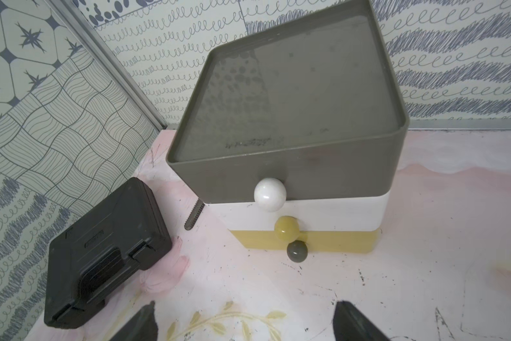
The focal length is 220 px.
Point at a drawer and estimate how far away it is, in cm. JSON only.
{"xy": [289, 162], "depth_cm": 17.4}
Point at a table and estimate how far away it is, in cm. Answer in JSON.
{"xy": [458, 236], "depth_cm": 27.8}
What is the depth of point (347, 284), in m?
0.294
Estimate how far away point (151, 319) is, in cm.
9.1
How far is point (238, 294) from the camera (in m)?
0.337
